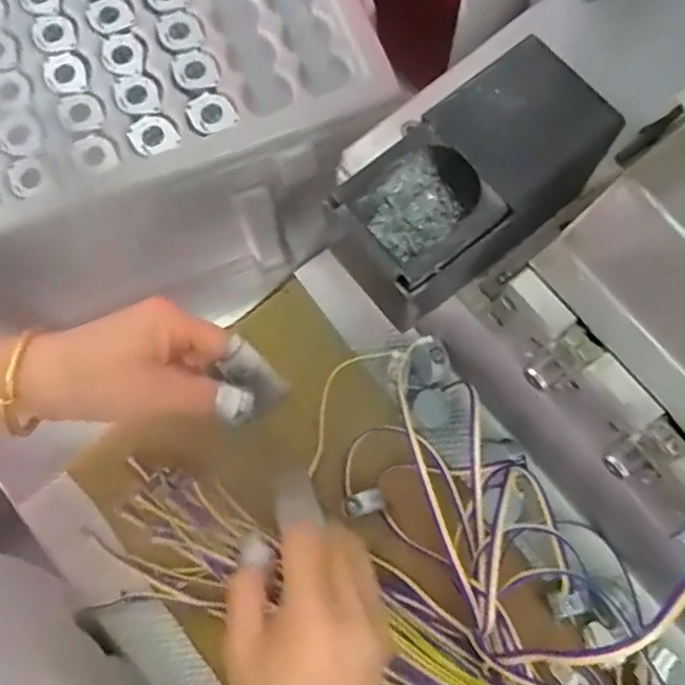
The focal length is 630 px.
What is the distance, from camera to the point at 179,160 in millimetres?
347

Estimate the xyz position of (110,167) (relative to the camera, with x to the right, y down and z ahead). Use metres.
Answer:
(-0.133, -0.100, 0.358)

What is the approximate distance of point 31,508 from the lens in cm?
38.9

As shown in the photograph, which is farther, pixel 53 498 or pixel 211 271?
pixel 211 271

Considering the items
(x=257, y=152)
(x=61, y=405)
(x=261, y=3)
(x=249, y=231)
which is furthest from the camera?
(x=249, y=231)

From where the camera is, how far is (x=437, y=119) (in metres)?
0.249

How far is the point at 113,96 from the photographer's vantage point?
370mm

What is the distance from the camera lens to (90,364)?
29.7 centimetres

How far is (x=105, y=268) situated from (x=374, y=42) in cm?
21.8

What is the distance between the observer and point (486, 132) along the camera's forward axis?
0.812ft

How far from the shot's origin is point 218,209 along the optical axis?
1.265ft

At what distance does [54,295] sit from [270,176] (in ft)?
0.548

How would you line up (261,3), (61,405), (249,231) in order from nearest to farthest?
(61,405), (261,3), (249,231)

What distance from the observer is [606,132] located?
0.812ft

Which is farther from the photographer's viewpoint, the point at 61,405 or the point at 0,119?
the point at 0,119

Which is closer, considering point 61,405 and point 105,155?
point 61,405

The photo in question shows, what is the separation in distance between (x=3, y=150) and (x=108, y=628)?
0.934ft

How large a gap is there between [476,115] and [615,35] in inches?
6.06

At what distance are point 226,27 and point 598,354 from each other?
29.6cm

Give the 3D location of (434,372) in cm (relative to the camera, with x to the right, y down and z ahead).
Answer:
(5.5, 1.8, 37.4)

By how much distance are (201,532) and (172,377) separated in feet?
0.327

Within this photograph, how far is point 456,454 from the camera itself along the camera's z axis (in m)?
0.380

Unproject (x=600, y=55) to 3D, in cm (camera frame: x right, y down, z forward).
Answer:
(14.2, -15.8, 34.4)
